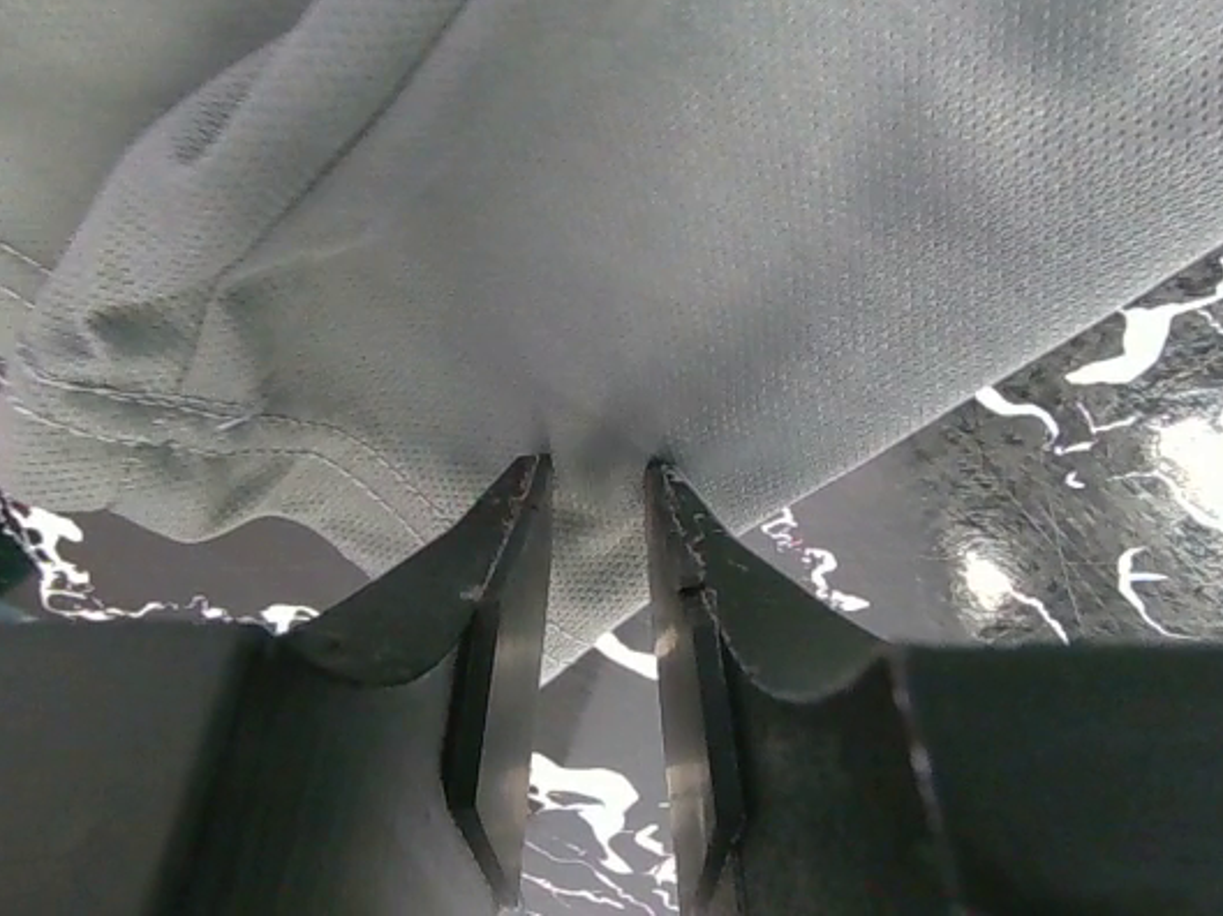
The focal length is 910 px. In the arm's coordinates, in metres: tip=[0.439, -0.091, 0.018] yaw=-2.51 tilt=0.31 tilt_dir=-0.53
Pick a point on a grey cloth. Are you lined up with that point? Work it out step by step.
Grey cloth: pixel (701, 135)
Going straight down, the gripper lands at: (597, 486)
Offset right in the picture: about 0.013 m
Offset up in the picture: about 0.061 m
Picture right, in the arm's axes = (cos(yaw), sin(yaw)) = (cos(-2.51), sin(-2.51)) = (-0.807, -0.590)
Picture up, in the arm's axes = (-sin(yaw), cos(yaw)) = (0.590, -0.807)
Move = offset right * picture right + offset up * picture up = 0.013 * (-0.807, -0.590) + 0.061 * (0.590, -0.807) = (0.025, -0.057) m
New position = tip + move = (0.439, -0.091) + (0.025, -0.057) = (0.464, -0.148) m
Distance to move = sqrt(0.025^2 + (-0.057)^2) = 0.062 m
Lined up (within 0.02 m)? 0.062 >= 0.02, so no
